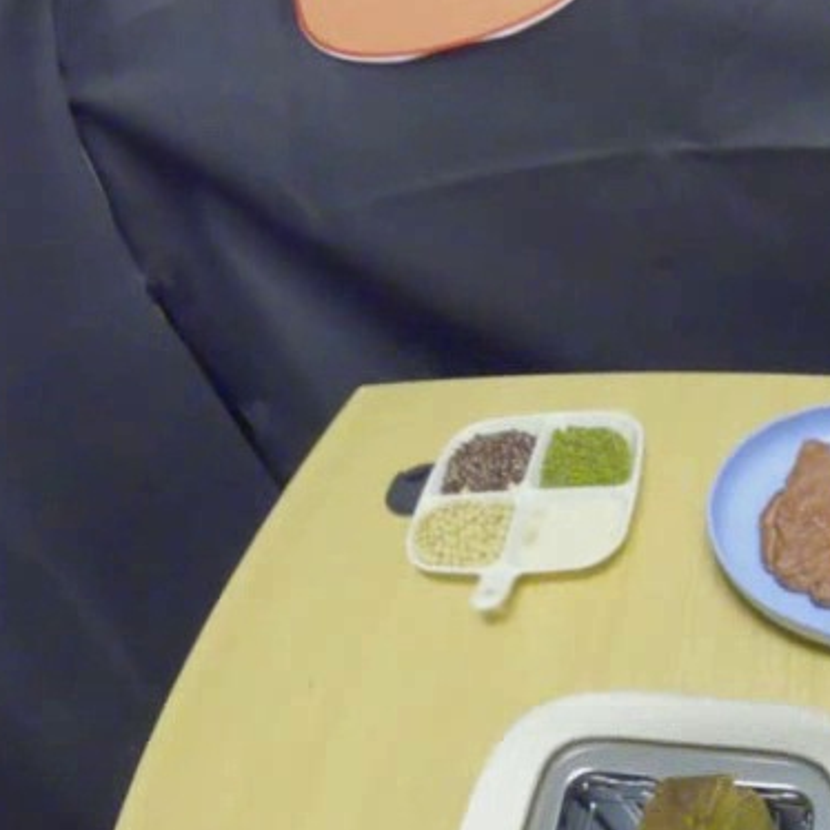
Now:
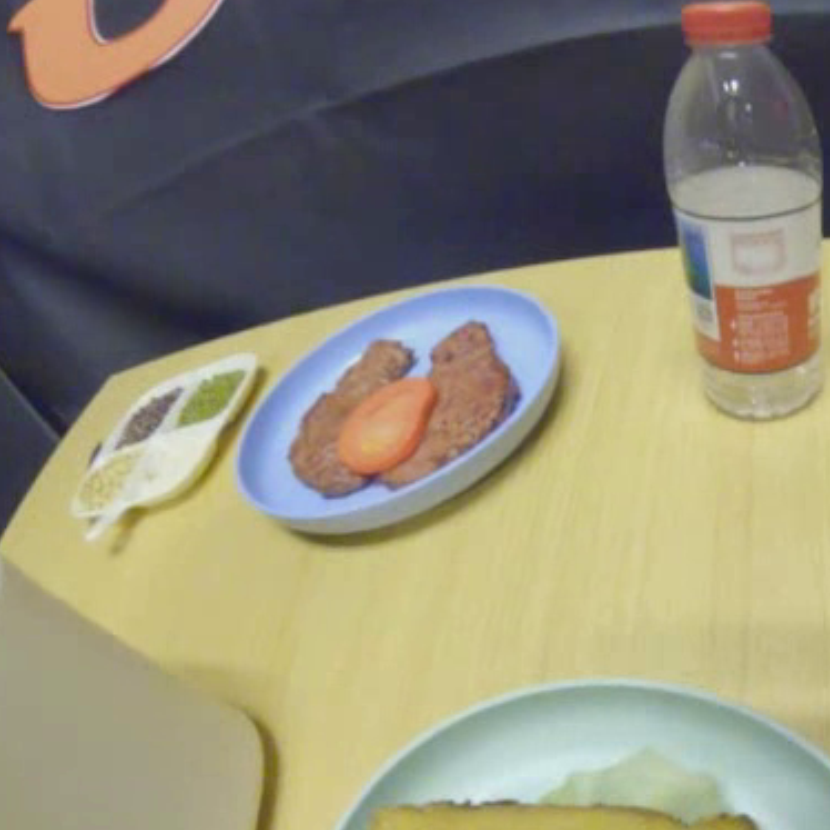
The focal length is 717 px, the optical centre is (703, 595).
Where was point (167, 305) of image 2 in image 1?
[435, 321]
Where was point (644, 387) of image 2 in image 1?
out of view
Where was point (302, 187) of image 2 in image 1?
[645, 233]
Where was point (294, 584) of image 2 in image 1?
[801, 692]
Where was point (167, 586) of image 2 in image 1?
[599, 672]
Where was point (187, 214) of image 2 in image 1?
[489, 227]
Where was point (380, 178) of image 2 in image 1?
[737, 246]
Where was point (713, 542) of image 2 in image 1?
out of view
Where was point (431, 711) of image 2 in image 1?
out of view
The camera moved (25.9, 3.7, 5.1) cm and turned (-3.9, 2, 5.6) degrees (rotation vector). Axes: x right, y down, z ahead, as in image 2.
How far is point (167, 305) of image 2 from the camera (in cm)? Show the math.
Same point in image 1: (435, 321)
Lens distortion: too large to triangulate
Estimated depth ≈ 54.1 cm
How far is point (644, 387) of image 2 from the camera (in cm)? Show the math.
Same point in image 1: out of view, so can't triangulate
Estimated depth ≈ 37.8 cm
